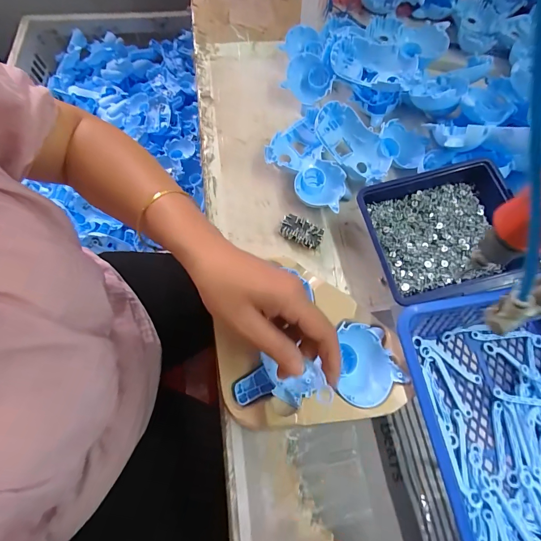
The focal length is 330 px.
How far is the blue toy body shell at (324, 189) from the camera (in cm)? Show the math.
Edge pixels: (294, 186), (346, 186)
Real size ≈ 6.8 cm
Size in pixels = 346 - 294 = 52 px
Distance from the camera = focal length * real size / size in pixels = 330 * 6.8 / 52 = 43.2 cm
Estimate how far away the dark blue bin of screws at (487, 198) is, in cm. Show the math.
Edge pixels: (368, 231), (512, 195)
Real size ≈ 17.3 cm
Size in pixels = sqrt((512 - 368)^2 + (231 - 195)^2) = 148 px
Distance from the camera = focal length * real size / size in pixels = 330 * 17.3 / 148 = 38.6 cm
